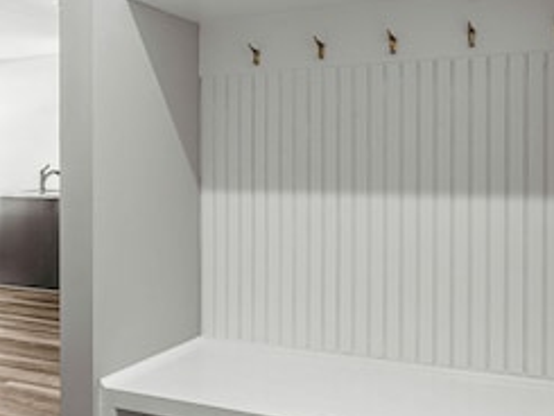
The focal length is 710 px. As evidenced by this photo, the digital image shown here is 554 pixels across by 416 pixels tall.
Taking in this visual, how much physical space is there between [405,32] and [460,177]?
17.8 inches

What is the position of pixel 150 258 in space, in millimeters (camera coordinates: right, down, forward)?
(-385, 151, 2150)

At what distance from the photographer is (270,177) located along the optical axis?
2.29 m

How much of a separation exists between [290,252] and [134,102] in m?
0.68

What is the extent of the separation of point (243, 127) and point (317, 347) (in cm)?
75

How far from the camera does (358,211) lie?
217 centimetres

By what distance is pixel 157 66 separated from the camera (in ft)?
7.08

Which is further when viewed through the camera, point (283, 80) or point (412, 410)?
point (283, 80)

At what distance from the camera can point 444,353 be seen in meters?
2.08

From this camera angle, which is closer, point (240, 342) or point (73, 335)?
point (73, 335)

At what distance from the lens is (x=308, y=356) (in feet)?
7.31

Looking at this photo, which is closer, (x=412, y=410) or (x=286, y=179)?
(x=412, y=410)

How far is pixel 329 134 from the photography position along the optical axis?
2196 millimetres

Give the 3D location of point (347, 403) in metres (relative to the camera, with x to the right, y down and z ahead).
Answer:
(0.18, 0.49, 1.81)

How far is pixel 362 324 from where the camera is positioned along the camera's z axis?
219 cm

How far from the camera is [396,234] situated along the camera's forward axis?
2.12 m

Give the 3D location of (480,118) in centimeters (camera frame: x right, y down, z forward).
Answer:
(57, -25, 199)

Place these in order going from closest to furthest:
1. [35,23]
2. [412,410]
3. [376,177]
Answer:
[412,410] → [376,177] → [35,23]

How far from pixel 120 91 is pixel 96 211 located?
351 mm

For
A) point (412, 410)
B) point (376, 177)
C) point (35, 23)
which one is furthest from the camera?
point (35, 23)

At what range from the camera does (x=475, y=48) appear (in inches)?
77.6

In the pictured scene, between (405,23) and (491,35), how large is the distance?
250mm

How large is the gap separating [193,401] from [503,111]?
114 centimetres
